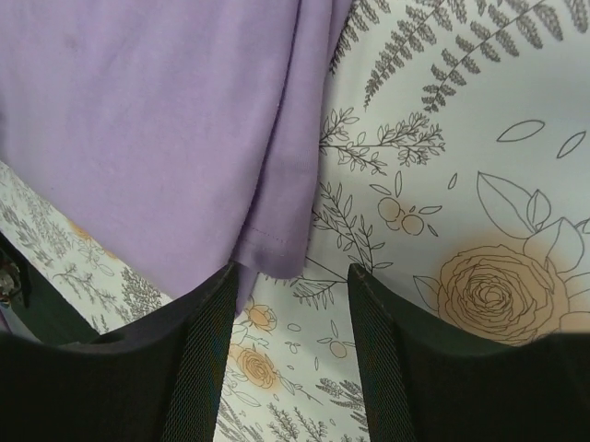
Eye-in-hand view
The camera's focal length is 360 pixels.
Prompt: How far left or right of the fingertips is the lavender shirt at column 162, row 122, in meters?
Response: It's 0.057 meters to the left.

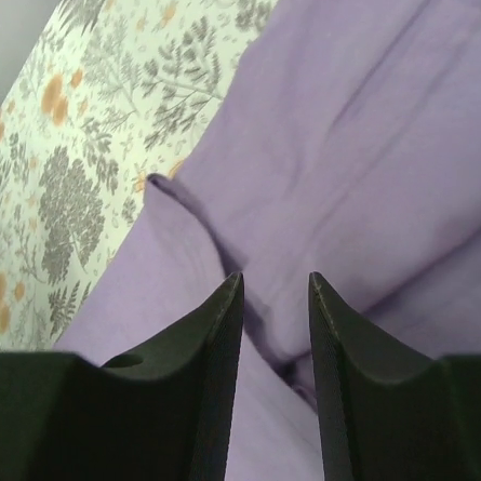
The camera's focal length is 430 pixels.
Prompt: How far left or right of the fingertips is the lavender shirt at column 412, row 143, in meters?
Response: It's 0.061 meters to the right.

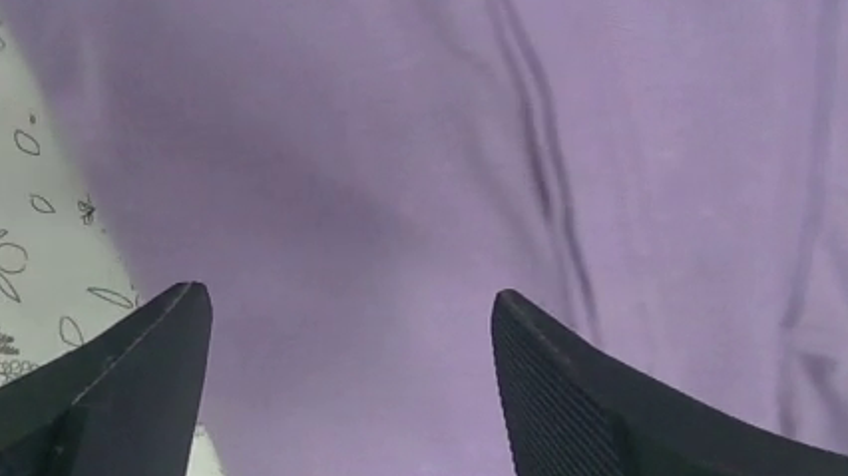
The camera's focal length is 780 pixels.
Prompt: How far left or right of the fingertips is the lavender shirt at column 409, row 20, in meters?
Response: It's 0.015 meters to the right.

